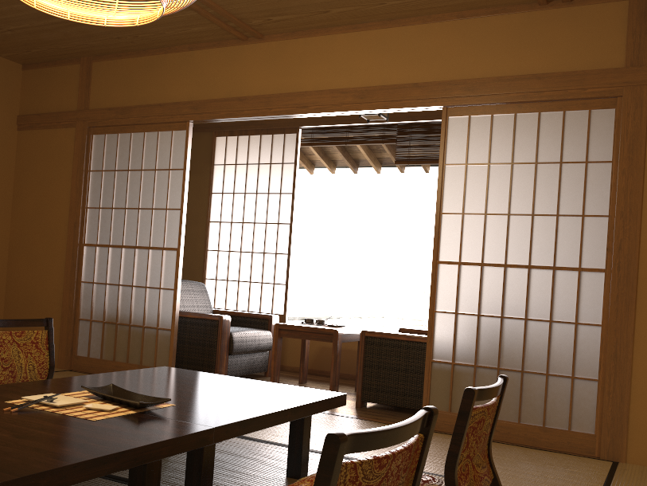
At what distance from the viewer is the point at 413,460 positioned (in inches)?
64.2

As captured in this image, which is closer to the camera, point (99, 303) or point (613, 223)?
point (613, 223)

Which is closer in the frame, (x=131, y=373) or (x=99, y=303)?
(x=131, y=373)

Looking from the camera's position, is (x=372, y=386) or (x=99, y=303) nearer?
(x=372, y=386)

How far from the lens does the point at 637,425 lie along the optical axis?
3.70 m

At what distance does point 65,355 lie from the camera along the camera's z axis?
549cm

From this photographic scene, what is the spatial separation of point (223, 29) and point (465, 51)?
65.4 inches

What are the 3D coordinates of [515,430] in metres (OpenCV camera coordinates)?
(1.08, 1.06, 3.98)

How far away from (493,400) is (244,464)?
1264 millimetres

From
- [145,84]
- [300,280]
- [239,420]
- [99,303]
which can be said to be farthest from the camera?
[300,280]

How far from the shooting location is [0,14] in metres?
4.81

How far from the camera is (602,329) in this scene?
3832mm

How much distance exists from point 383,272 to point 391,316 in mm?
1107

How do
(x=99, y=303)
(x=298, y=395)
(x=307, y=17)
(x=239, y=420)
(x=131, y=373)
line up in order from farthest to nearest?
(x=99, y=303) > (x=307, y=17) > (x=131, y=373) > (x=298, y=395) > (x=239, y=420)

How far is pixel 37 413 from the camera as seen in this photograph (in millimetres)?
2131

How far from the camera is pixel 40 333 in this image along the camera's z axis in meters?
3.55

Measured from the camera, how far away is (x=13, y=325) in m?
3.44

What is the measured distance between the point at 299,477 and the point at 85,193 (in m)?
3.50

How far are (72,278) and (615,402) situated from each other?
400cm

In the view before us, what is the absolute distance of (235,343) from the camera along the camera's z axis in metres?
5.42

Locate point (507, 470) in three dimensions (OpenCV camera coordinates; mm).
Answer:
(872, 1079, 3347)

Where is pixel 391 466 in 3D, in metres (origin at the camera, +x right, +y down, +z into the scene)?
(0.14, 0.47, 1.47)

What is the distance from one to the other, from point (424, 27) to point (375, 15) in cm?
31
